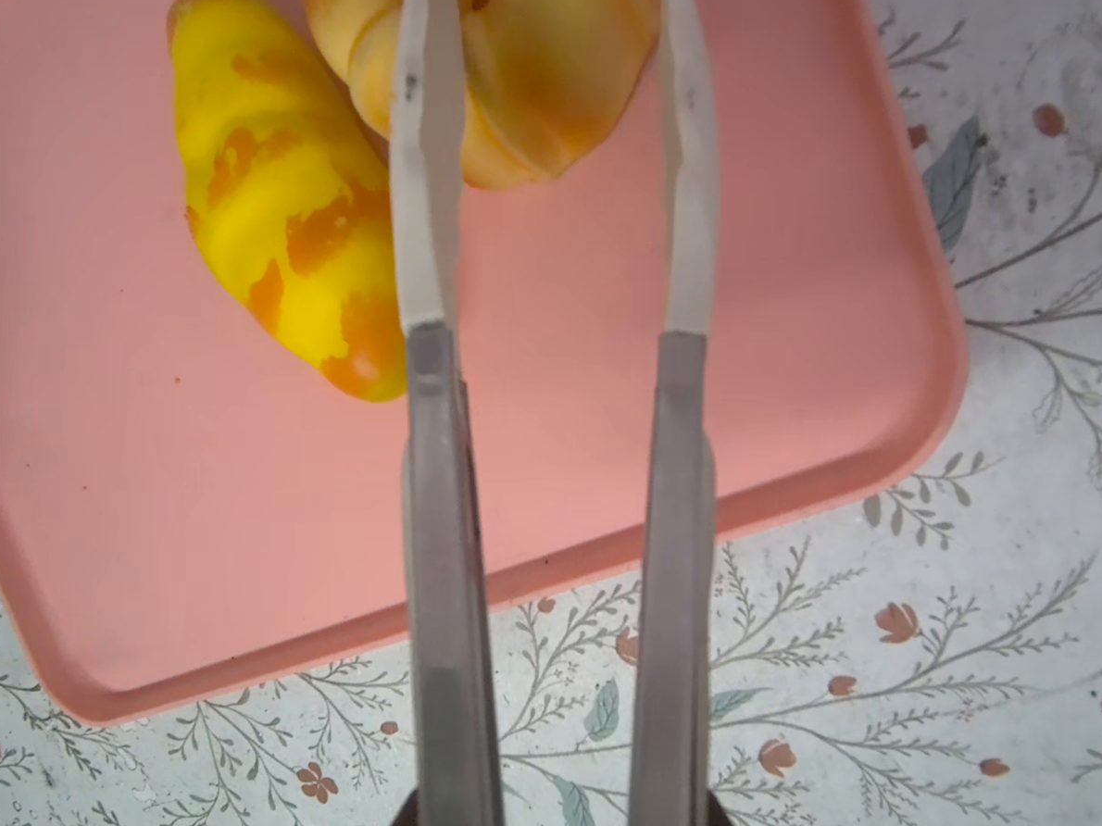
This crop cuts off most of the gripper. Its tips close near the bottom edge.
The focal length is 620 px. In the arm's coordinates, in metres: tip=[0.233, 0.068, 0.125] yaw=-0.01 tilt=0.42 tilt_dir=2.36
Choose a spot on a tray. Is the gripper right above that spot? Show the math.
Tray: at (68, 412)
Going straight down, the gripper lands at: (558, 825)
Error right in the image ≈ -0.248 m
Error up in the image ≈ 0.044 m
Image right, in the arm's axes = (cos(yaw), sin(yaw)) = (cos(-0.01), sin(-0.01)) = (1.000, -0.010)
Image up, in the arm's axes = (-sin(yaw), cos(yaw)) = (0.010, 1.000)
Move = error right × image right + error up × image up = -0.248 × (1.000, -0.010) + 0.044 × (0.010, 1.000) = (-0.248, 0.046) m
Target = tip + move = (0.233, 0.068) + (-0.248, 0.046) = (-0.015, 0.114) m
Length of the move = √((-0.248)² + 0.046²) = 0.252 m
Lined up (within 0.02 m)? 0.252 ≥ 0.02, so no
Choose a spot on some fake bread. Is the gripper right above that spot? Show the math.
Fake bread: at (278, 190)
Going straight down, the gripper lands at: (558, 825)
Error right in the image ≈ -0.104 m
Error up in the image ≈ 0.108 m
Image right, in the arm's axes = (cos(yaw), sin(yaw)) = (cos(-0.01), sin(-0.01)) = (1.000, -0.010)
Image up, in the arm's axes = (-sin(yaw), cos(yaw)) = (0.010, 1.000)
Move = error right × image right + error up × image up = -0.104 × (1.000, -0.010) + 0.108 × (0.010, 1.000) = (-0.103, 0.109) m
Target = tip + move = (0.233, 0.068) + (-0.103, 0.109) = (0.130, 0.177) m
Length of the move = √((-0.103)² + 0.109²) = 0.150 m
Lined up (within 0.02 m)? 0.150 ≥ 0.02, so no
